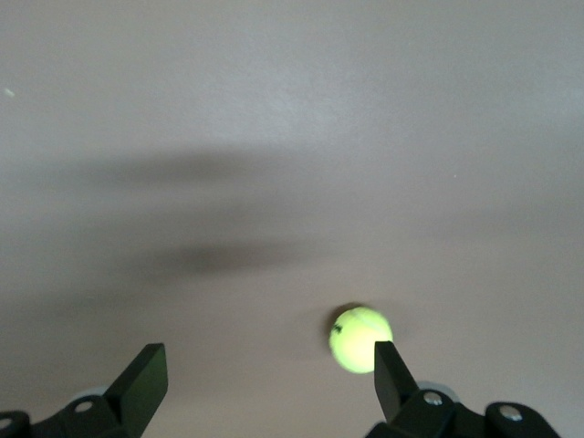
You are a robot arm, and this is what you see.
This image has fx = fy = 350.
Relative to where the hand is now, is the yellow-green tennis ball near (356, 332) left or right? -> right
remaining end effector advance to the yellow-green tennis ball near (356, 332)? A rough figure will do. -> 20 centimeters
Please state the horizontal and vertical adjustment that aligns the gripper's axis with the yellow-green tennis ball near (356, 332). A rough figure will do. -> right: 8 centimeters; down: 8 centimeters
